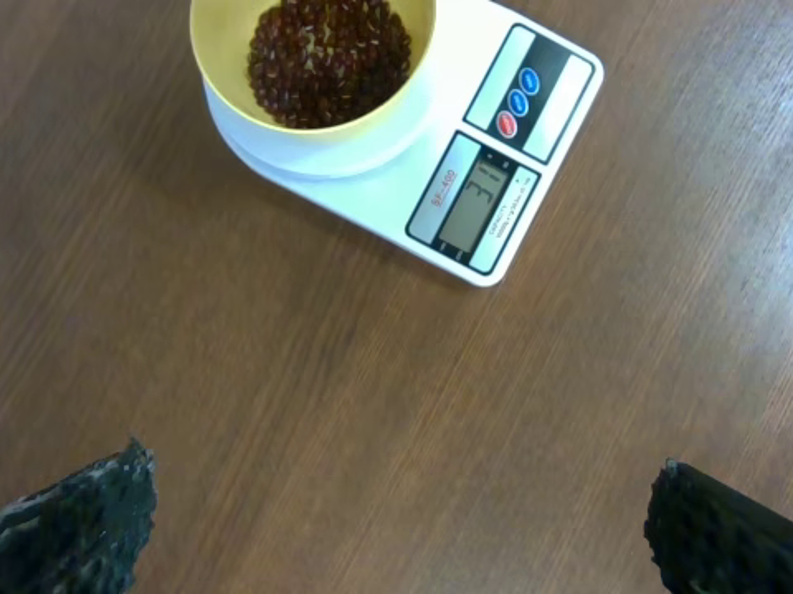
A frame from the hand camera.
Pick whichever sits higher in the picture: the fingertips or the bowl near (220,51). the bowl near (220,51)
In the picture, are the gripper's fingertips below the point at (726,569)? no
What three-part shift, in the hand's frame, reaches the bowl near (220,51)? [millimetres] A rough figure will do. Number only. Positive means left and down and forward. [+98, -65, +231]
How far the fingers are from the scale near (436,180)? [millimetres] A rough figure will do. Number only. 235
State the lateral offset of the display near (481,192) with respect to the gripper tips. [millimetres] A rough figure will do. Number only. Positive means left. -41
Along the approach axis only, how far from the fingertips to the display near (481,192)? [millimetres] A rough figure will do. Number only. 233
